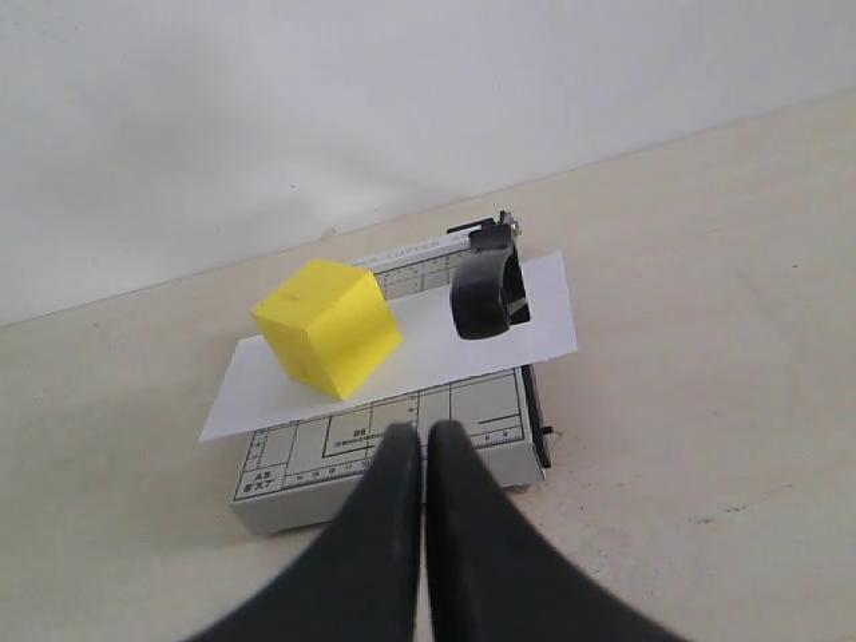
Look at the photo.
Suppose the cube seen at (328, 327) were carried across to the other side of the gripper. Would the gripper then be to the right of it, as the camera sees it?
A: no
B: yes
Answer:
A
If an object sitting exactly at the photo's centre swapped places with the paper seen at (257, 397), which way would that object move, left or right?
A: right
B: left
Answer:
B
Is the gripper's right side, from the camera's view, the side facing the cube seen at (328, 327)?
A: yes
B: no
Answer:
B
